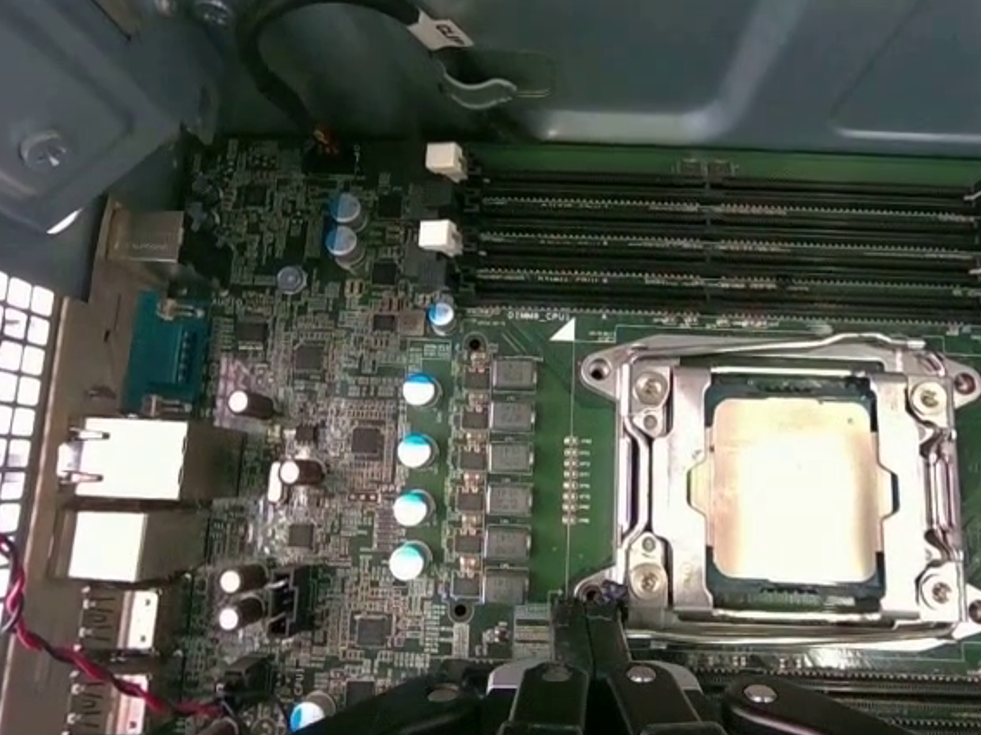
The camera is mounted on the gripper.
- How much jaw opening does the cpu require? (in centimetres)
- 4.6 cm
